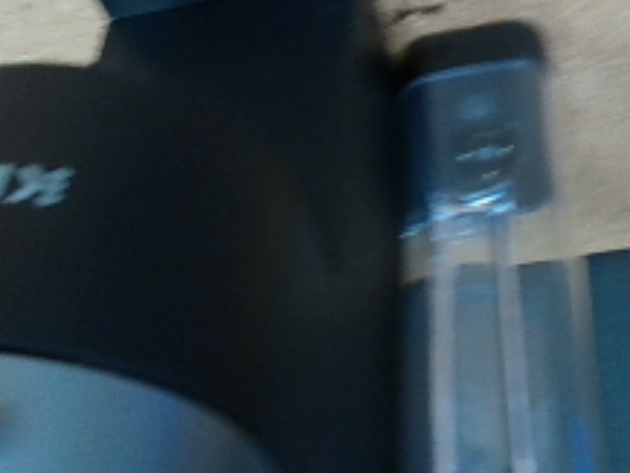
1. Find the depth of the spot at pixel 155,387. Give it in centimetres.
18.1cm
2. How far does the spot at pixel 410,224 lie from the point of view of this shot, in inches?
16.0in
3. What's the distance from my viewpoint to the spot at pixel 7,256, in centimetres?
18.4cm
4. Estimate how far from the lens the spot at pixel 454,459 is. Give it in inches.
10.5in
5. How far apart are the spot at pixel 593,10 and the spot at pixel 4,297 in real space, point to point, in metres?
0.344m
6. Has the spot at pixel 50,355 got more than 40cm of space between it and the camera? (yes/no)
no
